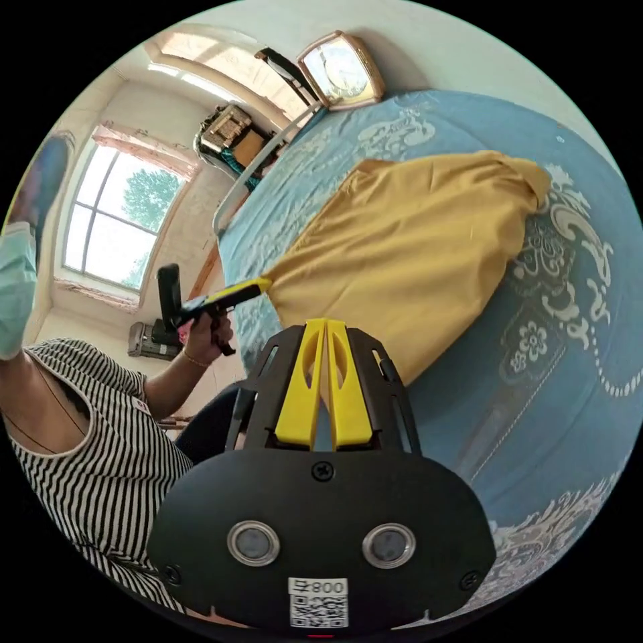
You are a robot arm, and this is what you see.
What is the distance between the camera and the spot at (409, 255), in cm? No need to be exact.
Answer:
approx. 23 centimetres
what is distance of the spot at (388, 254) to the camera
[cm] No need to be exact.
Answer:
approx. 25 centimetres
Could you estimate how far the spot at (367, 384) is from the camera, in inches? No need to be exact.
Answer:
approx. 3 inches
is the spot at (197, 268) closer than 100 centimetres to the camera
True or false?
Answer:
false
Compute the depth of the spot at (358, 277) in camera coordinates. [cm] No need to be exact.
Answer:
approx. 27 centimetres
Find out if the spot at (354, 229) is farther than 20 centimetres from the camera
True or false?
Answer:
true
